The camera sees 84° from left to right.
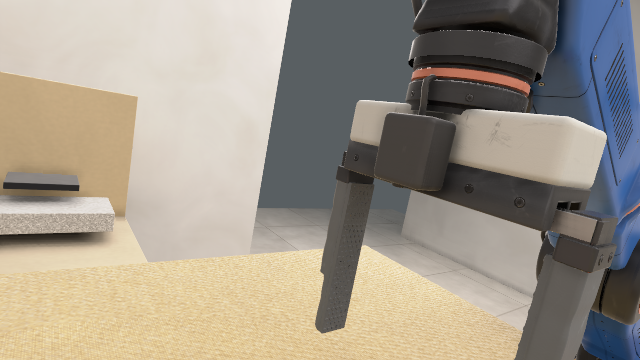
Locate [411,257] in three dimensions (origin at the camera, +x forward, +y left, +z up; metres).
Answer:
(3.186, -0.820, -0.695)

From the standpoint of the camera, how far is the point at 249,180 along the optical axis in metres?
1.984

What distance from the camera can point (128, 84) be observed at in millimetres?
1534

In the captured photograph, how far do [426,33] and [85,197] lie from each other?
1322 millimetres

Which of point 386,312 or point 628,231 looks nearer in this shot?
point 628,231

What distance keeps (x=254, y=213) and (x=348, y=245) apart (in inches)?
72.21

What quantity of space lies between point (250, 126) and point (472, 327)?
1574 millimetres

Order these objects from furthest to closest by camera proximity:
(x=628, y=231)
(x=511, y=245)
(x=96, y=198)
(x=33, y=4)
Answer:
(x=511, y=245) → (x=33, y=4) → (x=96, y=198) → (x=628, y=231)

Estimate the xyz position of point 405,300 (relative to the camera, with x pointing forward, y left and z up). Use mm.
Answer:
(607, -146, -206)

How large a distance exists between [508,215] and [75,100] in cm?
140.6

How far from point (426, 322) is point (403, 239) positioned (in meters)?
3.273

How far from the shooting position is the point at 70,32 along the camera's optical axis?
54.31 inches

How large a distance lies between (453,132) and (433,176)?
2.4 centimetres

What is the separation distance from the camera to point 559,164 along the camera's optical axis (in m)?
0.143

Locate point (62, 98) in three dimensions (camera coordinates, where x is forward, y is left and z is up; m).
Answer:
(1.173, 0.850, 0.269)

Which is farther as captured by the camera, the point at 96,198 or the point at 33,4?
the point at 33,4

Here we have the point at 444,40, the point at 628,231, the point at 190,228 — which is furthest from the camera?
the point at 190,228

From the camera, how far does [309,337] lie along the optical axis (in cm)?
45.1

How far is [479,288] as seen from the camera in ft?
9.046

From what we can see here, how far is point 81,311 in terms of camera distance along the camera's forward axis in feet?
1.366

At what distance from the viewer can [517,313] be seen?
7.986ft

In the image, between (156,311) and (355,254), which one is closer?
(355,254)

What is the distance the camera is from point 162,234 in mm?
1771
